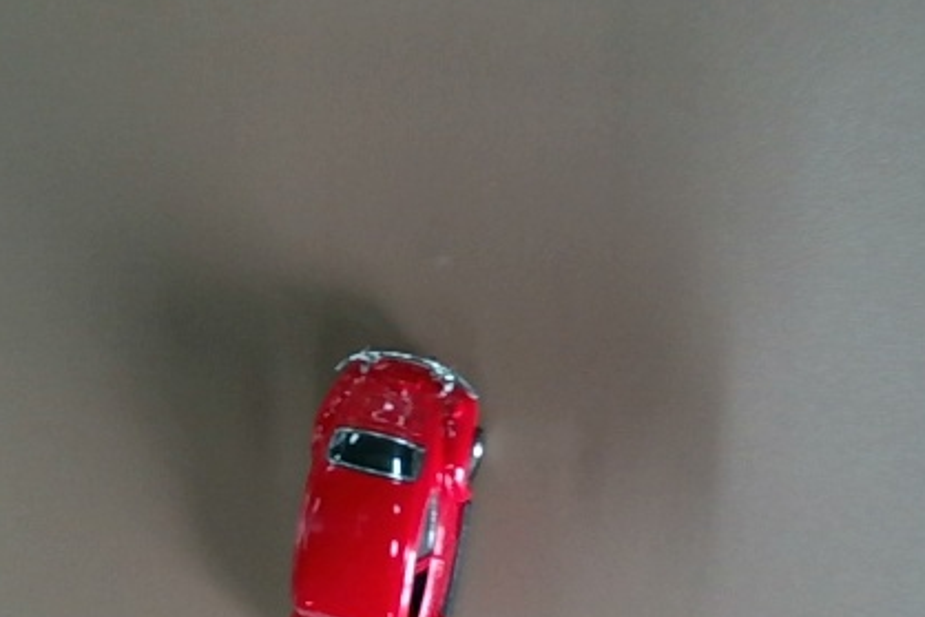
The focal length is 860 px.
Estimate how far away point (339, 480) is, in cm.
21.4
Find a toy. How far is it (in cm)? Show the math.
Position in the image: (386, 536)
Endpoints: (299, 520), (459, 546)
Size in the image = √((459 − 299)² + (546 − 520)²) = 162 px
True size ≈ 4.3 cm
Distance from the camera = focal length × true size / size in the image = 860 × 4.3 / 162 = 22.8 cm
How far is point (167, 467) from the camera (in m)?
0.27
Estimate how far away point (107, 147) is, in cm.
25.0
